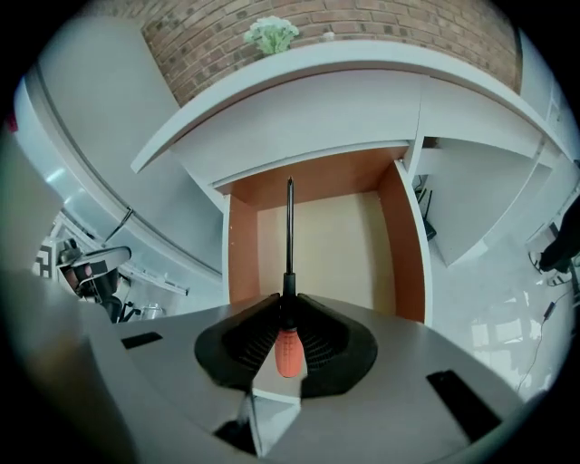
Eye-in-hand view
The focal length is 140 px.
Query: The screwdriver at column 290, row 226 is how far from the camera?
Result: 4.4 in.
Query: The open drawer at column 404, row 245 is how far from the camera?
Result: 6.7 in.
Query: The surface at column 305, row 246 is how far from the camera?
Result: 10.5 in.
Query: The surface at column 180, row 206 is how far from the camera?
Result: 17.0 in.
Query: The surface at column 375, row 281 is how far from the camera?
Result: 8.6 in.
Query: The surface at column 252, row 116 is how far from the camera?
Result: 4.4 in.
